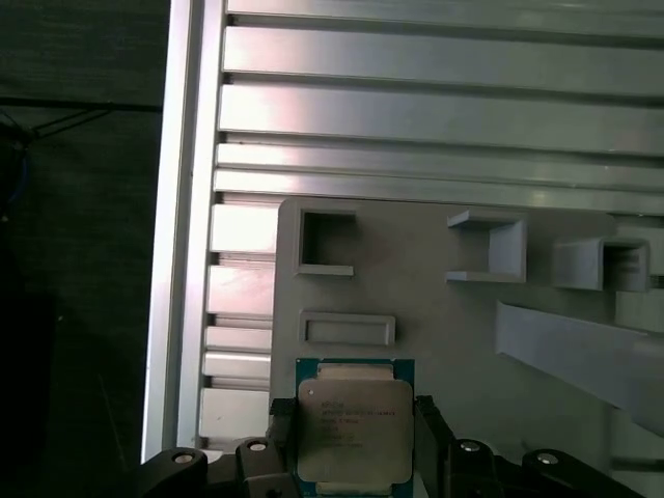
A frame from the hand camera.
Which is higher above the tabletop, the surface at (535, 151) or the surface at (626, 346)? The surface at (626, 346).
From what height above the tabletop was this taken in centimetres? 26.3 cm.
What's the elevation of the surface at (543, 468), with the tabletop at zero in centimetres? 15.5 cm.
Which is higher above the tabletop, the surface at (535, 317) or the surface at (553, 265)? The surface at (535, 317).
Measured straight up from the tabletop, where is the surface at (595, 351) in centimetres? 9.7 cm.
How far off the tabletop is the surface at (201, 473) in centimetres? 15.6 cm.
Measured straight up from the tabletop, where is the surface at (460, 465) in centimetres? 15.7 cm.
